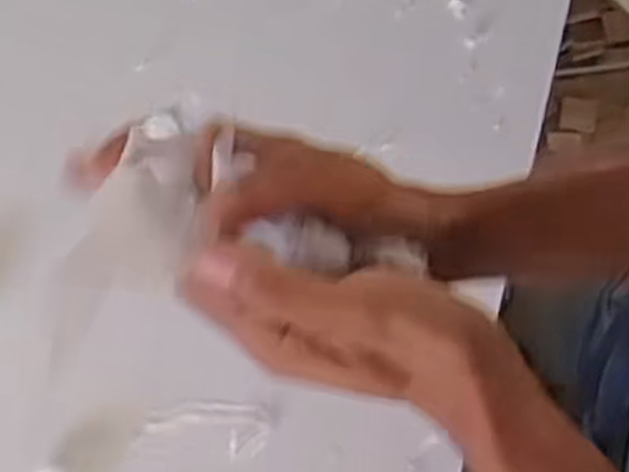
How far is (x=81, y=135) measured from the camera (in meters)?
0.700

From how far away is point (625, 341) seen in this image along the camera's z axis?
624 millimetres

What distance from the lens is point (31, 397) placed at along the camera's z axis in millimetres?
666

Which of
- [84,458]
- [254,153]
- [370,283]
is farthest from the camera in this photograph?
[84,458]

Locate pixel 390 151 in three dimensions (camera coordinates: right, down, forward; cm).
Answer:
(5.1, -5.7, 69.5)

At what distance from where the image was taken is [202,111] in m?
0.707

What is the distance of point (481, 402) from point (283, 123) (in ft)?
1.149

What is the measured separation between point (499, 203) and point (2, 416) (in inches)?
14.54

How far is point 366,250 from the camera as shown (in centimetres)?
42.9

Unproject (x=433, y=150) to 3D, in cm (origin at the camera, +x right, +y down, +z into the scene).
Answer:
(8.0, -5.8, 69.3)

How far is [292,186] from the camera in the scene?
1.411 ft

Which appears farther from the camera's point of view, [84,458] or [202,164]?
[84,458]

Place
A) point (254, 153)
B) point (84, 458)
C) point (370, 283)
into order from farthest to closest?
point (84, 458), point (254, 153), point (370, 283)

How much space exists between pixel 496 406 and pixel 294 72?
369 mm

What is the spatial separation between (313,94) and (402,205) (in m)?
0.278

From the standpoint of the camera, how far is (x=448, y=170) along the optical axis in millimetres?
688

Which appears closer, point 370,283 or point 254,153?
point 370,283

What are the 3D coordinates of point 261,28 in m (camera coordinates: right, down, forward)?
(-0.037, -0.146, 0.722)

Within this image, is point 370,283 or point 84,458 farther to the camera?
point 84,458

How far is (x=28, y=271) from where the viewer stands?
68.5 cm

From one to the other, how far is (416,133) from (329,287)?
0.320 m

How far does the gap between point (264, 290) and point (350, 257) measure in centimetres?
4.6

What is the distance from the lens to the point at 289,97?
28.00 inches
